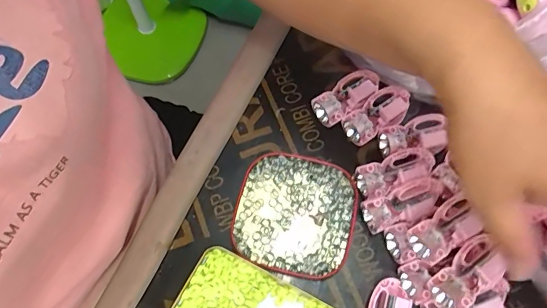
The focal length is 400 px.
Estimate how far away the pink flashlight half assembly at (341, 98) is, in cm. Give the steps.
Opposite edges: (316, 117), (376, 74)
Actual size ~ 6.8 cm
Apparent size = sqrt((376 - 316)**2 + (117 - 74)**2) = 74 px
Depth = focal length * actual size / apparent size = 400 * 6.8 / 74 = 36.8 cm
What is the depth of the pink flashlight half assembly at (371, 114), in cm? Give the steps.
Opposite edges: (345, 132), (409, 93)
Actual size ~ 7.0 cm
Apparent size = sqrt((409 - 345)**2 + (132 - 93)**2) = 75 px
Depth = focal length * actual size / apparent size = 400 * 7.0 / 75 = 37.3 cm
